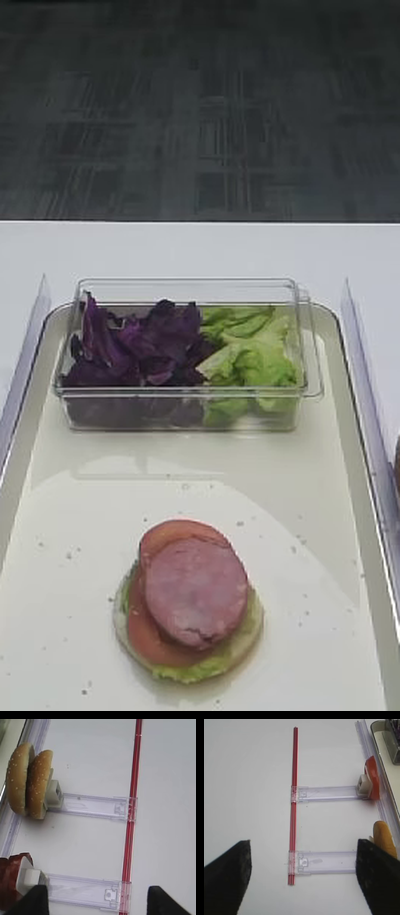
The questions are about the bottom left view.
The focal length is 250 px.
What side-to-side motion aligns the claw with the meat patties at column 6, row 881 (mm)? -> Roughly 95 mm left for the meat patties at column 6, row 881.
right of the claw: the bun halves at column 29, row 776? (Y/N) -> N.
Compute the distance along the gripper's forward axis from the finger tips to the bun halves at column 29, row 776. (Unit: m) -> About 0.220 m, forward only.
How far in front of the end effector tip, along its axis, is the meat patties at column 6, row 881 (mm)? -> The meat patties at column 6, row 881: 131 mm.
